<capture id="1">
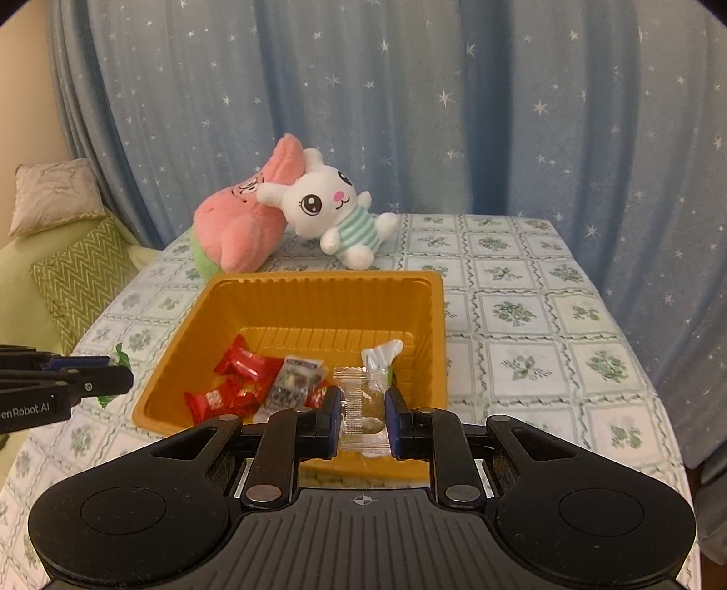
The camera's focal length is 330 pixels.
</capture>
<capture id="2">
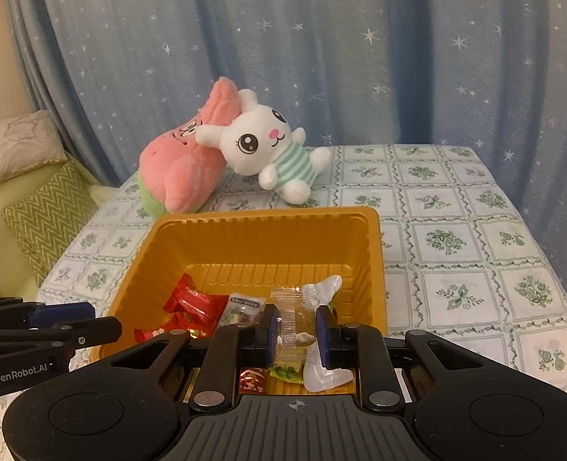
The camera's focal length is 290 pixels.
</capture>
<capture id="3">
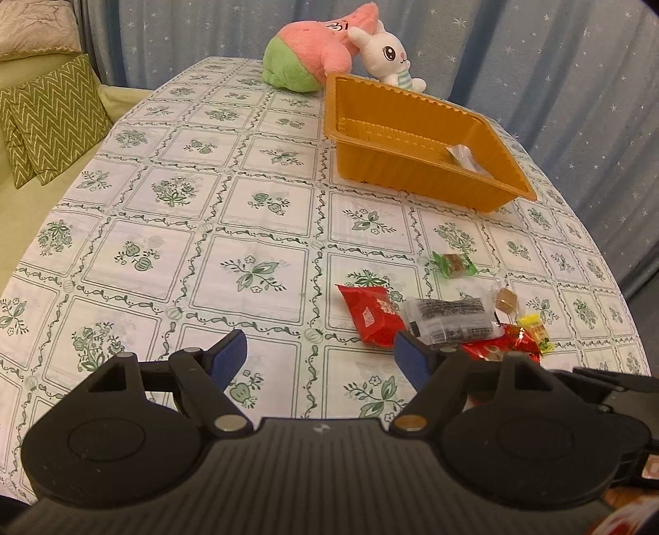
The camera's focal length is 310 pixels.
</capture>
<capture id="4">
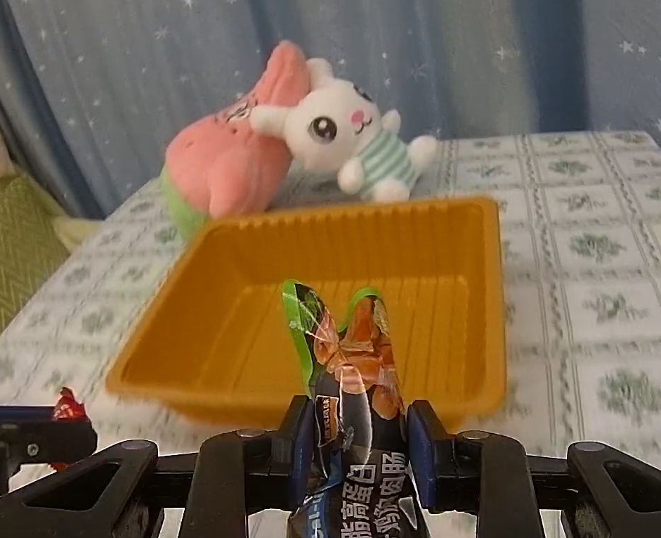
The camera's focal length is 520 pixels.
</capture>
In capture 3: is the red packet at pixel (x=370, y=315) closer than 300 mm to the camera yes
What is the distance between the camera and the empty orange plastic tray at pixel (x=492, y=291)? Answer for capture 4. Around 333 mm.
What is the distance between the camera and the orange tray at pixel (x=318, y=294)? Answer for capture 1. 375 mm, roughly.
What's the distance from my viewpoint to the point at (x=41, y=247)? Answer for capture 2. I'd estimate 894 mm.
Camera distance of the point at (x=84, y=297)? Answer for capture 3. Depth: 189 mm.
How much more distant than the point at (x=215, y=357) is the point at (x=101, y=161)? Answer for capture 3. Close to 182 mm.
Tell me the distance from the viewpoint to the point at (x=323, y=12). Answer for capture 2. That's 476 mm.
